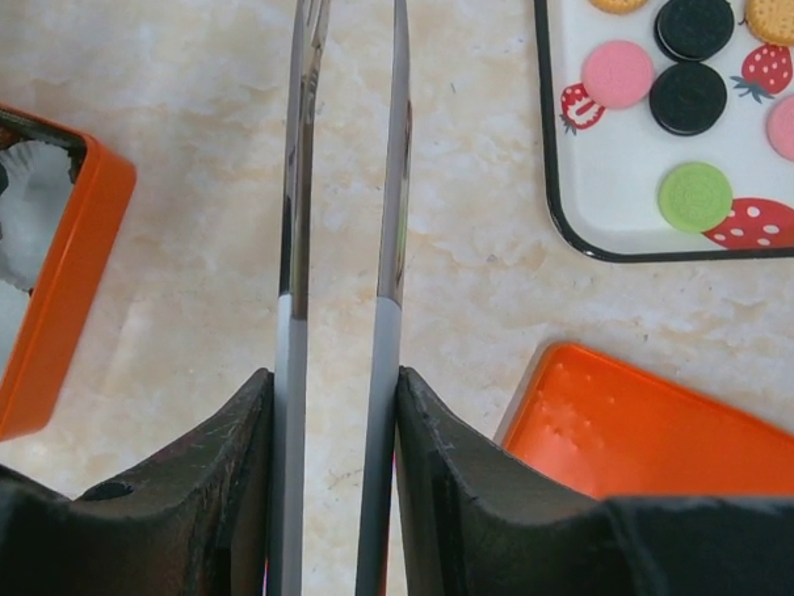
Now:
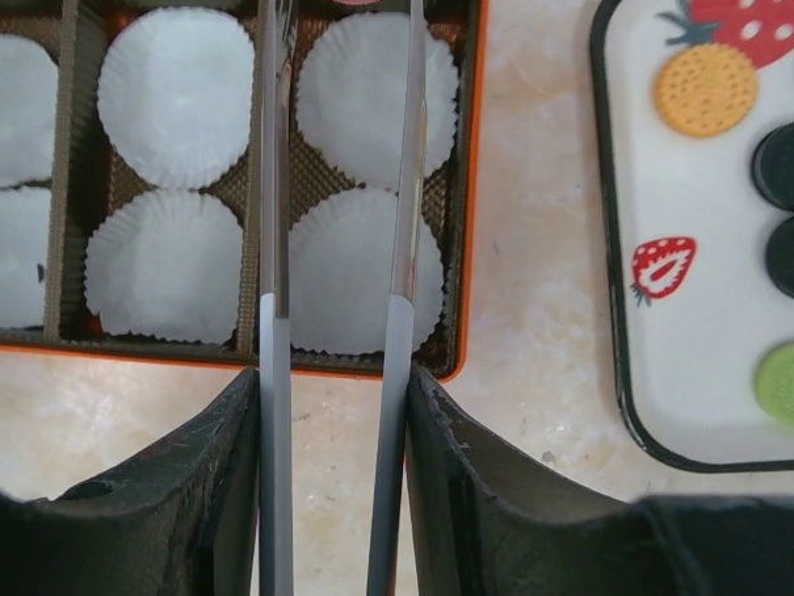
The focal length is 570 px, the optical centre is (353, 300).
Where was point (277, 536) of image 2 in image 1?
on the gripper
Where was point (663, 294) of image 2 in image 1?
[585, 126]
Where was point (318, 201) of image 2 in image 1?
hidden
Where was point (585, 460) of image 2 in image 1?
[523, 261]
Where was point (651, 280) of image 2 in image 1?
[576, 114]
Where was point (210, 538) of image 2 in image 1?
on the gripper
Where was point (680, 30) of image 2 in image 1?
out of view
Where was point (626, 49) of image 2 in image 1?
out of view
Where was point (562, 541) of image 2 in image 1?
on the gripper
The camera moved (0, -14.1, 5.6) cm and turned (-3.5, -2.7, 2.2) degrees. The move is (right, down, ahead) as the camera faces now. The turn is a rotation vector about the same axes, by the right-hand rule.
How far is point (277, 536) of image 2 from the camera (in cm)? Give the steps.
In image 1: it moves with the camera, so can't triangulate
Estimated depth ~ 11.9 cm
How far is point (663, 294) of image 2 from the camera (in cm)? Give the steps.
In image 1: (585, 126)
Lens distortion: small
Corrected for the turn = (585, 126) rotated by (3.5, 2.7, -2.2) degrees = (615, 73)
Disparity in y = 73 - 294 = -221 px
Pixels from centre = 73 - 300 = -227 px
Depth = (focal length * move down - pixels from centre * move ahead) / disparity = (570 * (-14.1) - (-227) * 5.6) / (-221) = (-8037 - (-1271.2)) / (-221) = -6765.8 / (-221) = 30.6 cm
